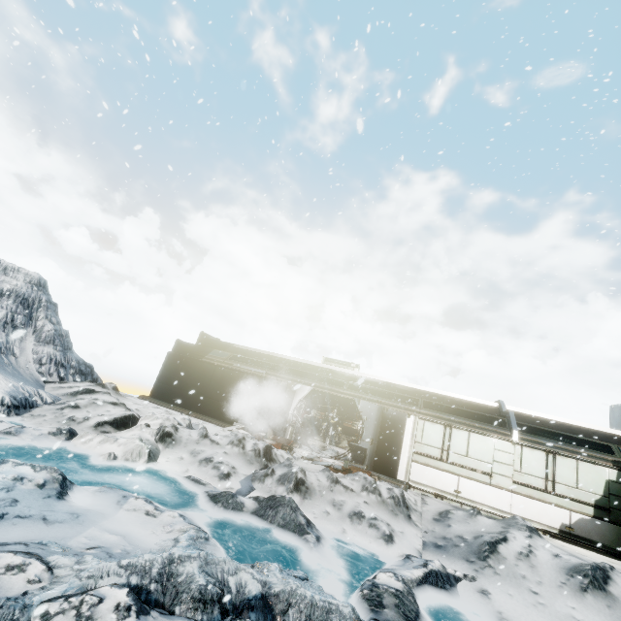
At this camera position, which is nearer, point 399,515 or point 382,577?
point 382,577

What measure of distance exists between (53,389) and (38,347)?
2607mm

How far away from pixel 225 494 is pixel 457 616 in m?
5.50

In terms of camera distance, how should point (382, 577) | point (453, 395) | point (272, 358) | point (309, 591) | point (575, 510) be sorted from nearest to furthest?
point (309, 591), point (382, 577), point (575, 510), point (453, 395), point (272, 358)

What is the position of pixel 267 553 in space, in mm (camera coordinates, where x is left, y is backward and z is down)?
(925, -6648, 5204)

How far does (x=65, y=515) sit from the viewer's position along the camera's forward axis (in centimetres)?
514

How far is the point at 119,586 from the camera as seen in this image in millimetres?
3416

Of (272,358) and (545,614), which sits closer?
(545,614)

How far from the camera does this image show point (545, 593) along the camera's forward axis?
707 centimetres

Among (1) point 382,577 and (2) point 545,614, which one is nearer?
(1) point 382,577

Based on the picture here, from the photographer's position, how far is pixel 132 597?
10.9 ft

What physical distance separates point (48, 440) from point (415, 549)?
10595 millimetres

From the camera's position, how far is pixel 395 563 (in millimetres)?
7367

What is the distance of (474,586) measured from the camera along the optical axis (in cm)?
701

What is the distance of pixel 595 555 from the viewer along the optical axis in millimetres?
10203

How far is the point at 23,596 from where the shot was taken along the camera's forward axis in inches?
124

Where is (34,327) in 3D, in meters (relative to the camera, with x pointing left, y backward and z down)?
(13.56, -15.25, 0.83)

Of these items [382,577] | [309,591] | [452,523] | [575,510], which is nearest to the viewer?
[309,591]

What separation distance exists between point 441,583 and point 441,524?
11.3ft

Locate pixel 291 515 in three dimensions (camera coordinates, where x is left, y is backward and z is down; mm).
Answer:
(464, -7609, 5029)

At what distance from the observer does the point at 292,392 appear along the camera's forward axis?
15227 millimetres

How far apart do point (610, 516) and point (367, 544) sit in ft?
30.9

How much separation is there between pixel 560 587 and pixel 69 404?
1560cm
